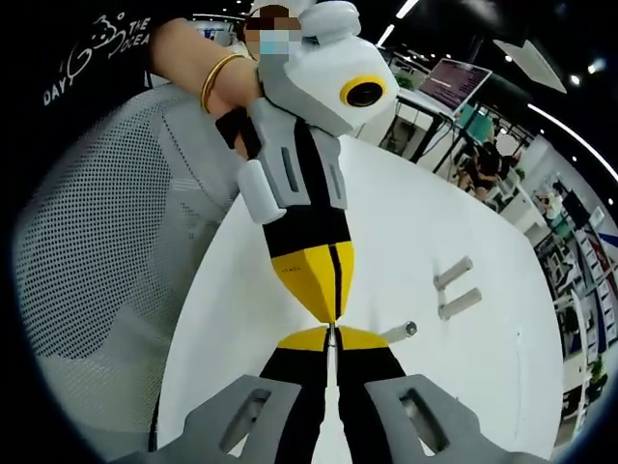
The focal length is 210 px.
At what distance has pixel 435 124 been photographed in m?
0.651

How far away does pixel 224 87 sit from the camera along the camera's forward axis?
0.104m

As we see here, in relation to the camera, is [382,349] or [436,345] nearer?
[382,349]

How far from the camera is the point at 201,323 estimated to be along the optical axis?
0.498ft

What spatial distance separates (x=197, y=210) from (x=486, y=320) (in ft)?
1.604

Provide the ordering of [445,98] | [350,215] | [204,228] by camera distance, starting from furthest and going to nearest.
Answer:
[445,98] > [350,215] > [204,228]

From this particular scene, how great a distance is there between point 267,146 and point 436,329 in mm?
272

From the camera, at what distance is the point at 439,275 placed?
278 mm

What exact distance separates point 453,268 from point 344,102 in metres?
0.249

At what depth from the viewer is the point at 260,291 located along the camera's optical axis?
19.1cm

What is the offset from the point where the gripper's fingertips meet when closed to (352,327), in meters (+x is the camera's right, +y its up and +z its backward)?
(0.028, -0.031, -0.069)

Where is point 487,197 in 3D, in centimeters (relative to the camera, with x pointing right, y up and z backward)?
(184.2, 43.0, -171.1)

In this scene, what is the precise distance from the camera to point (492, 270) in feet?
1.123

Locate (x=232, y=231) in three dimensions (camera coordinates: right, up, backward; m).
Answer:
(-0.104, 0.005, -0.222)

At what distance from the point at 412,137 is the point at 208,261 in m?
2.237

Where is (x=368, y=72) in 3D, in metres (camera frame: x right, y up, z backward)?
(0.025, 0.088, -0.082)

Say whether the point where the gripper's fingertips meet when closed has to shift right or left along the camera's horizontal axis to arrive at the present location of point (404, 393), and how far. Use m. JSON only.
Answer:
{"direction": "right", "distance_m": 0.021}

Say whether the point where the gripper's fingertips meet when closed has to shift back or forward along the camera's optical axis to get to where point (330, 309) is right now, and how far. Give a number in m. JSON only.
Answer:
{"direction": "back", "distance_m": 0.021}

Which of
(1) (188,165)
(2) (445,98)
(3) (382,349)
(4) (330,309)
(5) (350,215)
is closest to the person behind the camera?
(3) (382,349)

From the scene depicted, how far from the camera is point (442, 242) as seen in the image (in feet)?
1.092

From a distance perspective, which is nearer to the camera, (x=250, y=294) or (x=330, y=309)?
(x=330, y=309)

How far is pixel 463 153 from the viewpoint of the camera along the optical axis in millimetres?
1765

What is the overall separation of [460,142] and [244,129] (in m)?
2.239

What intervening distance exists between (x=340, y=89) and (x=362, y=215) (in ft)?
0.742

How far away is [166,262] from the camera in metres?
0.203

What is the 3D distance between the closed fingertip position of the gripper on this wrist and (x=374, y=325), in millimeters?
99

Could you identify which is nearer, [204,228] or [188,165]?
[188,165]
